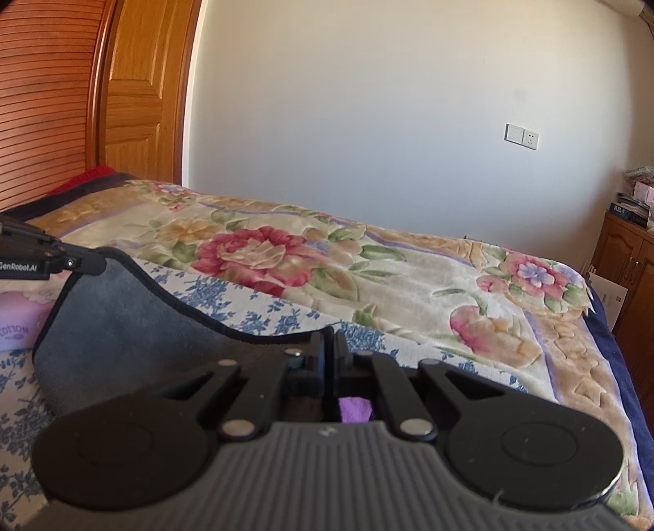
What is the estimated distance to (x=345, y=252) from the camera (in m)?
0.636

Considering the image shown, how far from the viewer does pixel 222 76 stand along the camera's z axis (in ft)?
4.762

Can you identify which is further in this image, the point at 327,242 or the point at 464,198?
the point at 464,198

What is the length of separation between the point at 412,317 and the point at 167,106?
181.0 centimetres

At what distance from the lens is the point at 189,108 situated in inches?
62.44

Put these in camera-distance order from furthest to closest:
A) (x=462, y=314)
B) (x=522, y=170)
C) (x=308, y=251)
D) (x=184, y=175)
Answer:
(x=184, y=175) > (x=522, y=170) > (x=308, y=251) > (x=462, y=314)

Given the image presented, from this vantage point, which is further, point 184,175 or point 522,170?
point 184,175

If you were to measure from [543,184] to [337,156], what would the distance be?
103.2 centimetres

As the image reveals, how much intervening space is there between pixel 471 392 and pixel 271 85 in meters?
1.707

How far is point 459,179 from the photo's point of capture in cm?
128.3

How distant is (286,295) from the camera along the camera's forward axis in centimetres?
43.4

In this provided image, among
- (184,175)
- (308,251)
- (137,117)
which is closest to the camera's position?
(308,251)

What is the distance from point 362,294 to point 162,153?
1.670 metres

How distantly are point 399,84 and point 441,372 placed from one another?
147.0cm

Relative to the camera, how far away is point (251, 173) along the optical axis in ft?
5.365

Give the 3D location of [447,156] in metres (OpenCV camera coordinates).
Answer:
(0.550, -0.519, 1.264)

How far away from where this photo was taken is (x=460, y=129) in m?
1.194

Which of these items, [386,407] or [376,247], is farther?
[376,247]

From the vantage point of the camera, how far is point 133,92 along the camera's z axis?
116.5 centimetres

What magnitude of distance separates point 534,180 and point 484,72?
1.823ft

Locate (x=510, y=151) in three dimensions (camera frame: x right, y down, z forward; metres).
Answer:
(0.837, -0.541, 1.143)

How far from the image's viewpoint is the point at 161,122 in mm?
1447

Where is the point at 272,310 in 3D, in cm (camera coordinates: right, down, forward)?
(-7.3, 5.4, 38.1)
